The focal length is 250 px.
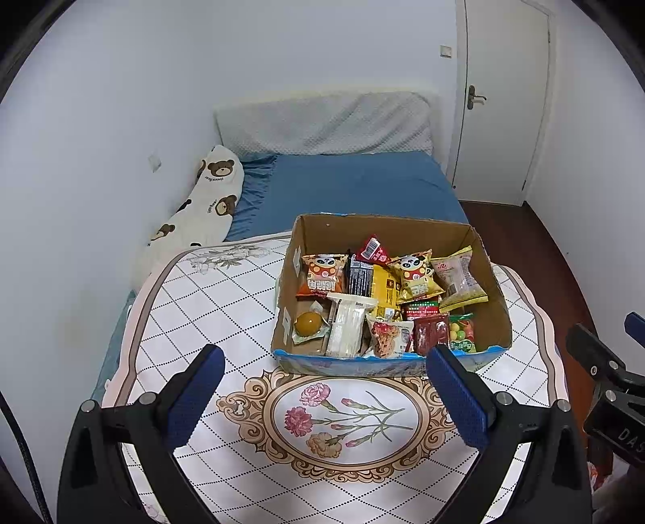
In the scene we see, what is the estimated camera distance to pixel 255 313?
41.0cm

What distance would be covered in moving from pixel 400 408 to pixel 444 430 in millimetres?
85

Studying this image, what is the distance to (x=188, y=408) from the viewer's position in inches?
2.78

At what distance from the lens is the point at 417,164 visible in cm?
136.0

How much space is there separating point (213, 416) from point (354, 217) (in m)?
0.408

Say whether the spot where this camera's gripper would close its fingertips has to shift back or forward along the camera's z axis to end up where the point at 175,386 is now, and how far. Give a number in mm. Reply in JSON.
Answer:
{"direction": "back", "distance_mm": 59}

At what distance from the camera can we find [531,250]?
1.386 meters

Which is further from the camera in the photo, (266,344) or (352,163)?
(352,163)

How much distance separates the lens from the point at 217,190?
1237mm

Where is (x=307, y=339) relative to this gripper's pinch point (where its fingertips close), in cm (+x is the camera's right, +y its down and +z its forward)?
(-2.3, 6.9, 24.2)

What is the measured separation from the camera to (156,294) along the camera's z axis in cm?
41.0

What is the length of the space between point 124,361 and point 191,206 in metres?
1.033

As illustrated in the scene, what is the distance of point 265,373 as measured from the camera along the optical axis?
0.354 m

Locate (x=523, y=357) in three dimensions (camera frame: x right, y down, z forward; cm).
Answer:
(36.5, 15.6, 31.8)

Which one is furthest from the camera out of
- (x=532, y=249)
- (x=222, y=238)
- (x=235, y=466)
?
(x=532, y=249)

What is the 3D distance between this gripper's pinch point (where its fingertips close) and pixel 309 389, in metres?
0.260

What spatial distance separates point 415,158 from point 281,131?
916mm

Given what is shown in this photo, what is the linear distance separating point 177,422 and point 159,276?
0.488 metres

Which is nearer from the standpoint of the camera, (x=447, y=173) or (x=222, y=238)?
(x=222, y=238)

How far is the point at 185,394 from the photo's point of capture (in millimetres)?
70

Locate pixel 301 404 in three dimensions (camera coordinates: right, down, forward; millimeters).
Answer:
(-32, 200, 332)

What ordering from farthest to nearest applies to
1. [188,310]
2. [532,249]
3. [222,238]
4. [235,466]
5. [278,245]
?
[532,249]
[222,238]
[278,245]
[188,310]
[235,466]

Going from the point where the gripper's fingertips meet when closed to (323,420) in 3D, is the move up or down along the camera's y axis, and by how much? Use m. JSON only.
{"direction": "down", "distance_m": 0.185}

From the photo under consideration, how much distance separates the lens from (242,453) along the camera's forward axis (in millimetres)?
288

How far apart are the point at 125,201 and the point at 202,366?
1.137 m

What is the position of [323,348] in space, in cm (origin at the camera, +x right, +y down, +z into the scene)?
(0.1, 11.7, 36.7)
